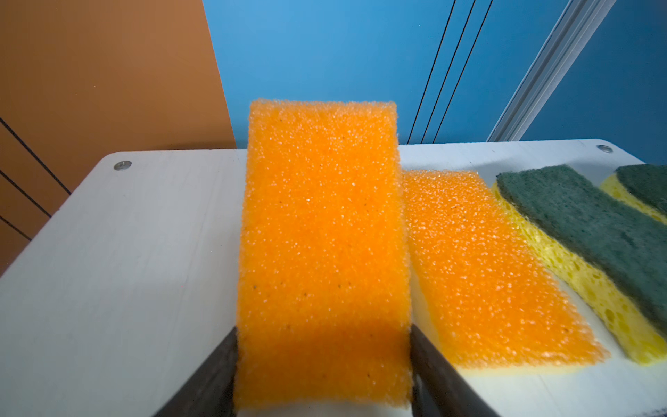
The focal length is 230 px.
closest to cam between the orange-topped sponge at [320, 234] and the spot at pixel [582, 15]? -> orange-topped sponge at [320, 234]
Depth order question: does the spot at pixel [463, 322] come after the spot at pixel [430, 76] going away from the camera? Reply YES or NO. -> NO
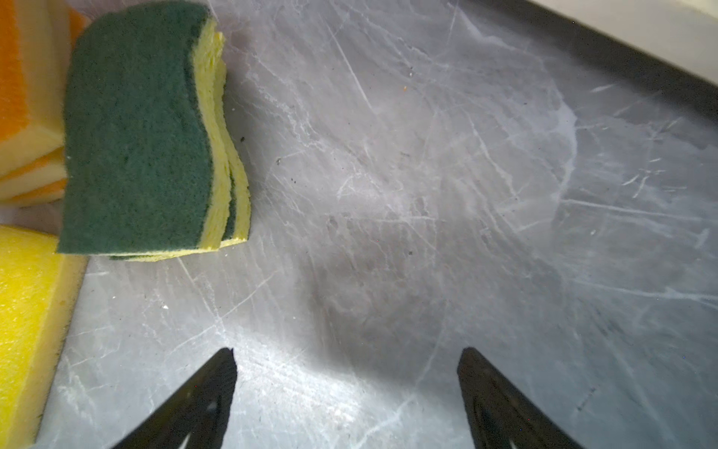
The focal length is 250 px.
closest to cam between the spot at pixel [497, 258] and the spot at pixel [228, 91]? -> spot at pixel [497, 258]
